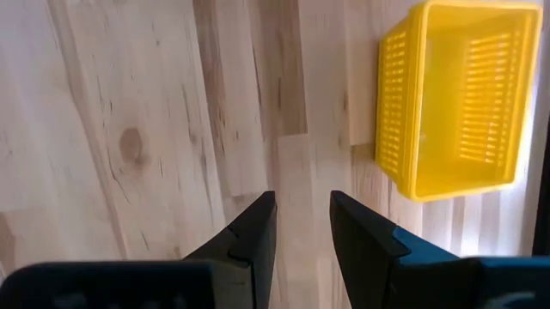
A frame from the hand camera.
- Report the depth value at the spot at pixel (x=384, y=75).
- The spot at pixel (x=384, y=75) sits 25.5 centimetres from the camera.
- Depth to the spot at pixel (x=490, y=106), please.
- The distance from the camera to the spot at pixel (x=490, y=106) comes out to 26.0 centimetres.
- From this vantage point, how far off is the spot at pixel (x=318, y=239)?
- The depth of the spot at pixel (x=318, y=239) is 29.2 centimetres.
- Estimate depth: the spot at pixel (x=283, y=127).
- The spot at pixel (x=283, y=127) is at a depth of 25.7 centimetres.
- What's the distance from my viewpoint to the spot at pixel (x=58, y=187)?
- The camera depth at the spot at pixel (x=58, y=187) is 21.7 centimetres.
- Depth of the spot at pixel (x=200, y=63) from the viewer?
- The picture puts the spot at pixel (x=200, y=63) at a depth of 22.6 centimetres.
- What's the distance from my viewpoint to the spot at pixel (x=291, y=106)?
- The camera sees the spot at pixel (x=291, y=106) at a depth of 25.5 centimetres.
